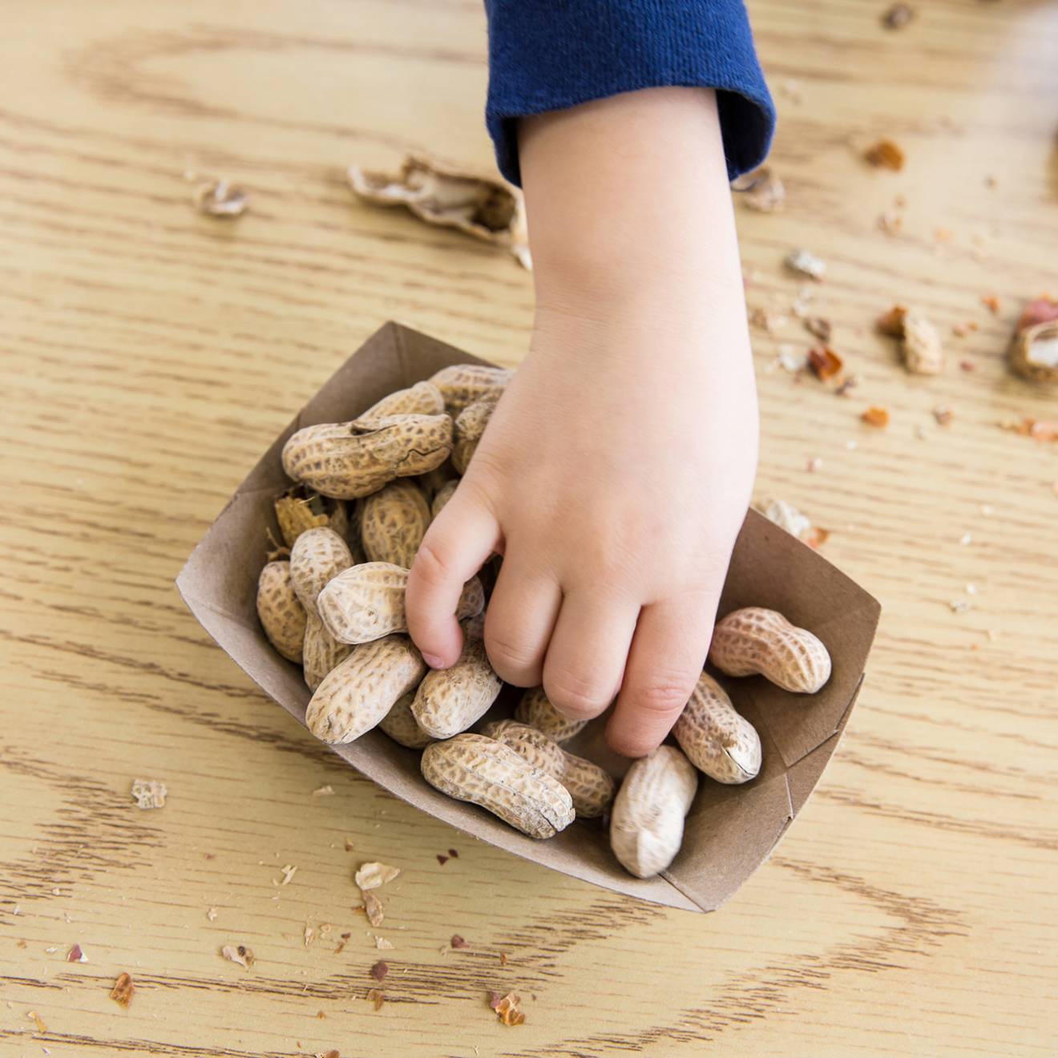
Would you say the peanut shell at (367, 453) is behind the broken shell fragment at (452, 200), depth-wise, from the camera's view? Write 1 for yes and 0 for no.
0
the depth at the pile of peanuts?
Its depth is about 305mm.
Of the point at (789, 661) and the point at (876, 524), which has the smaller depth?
The point at (789, 661) is closer to the camera.
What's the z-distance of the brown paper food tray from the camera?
It's roughly 314mm from the lens.
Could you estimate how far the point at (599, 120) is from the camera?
Approximately 317mm.
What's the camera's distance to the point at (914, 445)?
It's roughly 382mm from the lens.
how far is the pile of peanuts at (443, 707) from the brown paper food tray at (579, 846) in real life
About 42mm apart.
